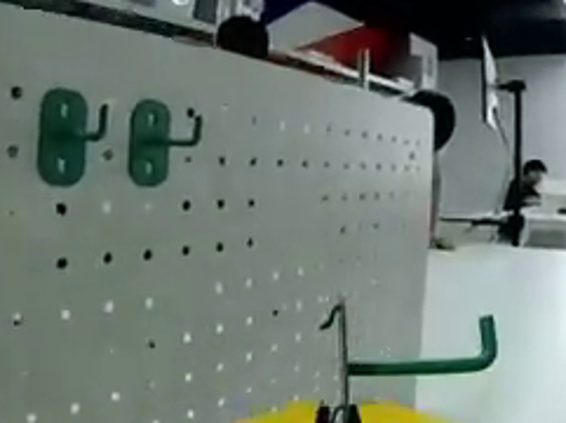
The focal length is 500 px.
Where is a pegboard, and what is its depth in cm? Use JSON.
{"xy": [3, 388], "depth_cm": 17.8}
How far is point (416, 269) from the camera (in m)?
0.514
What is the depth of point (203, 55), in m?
0.275
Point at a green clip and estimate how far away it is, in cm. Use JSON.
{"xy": [149, 118], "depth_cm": 24.9}
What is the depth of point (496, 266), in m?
1.527
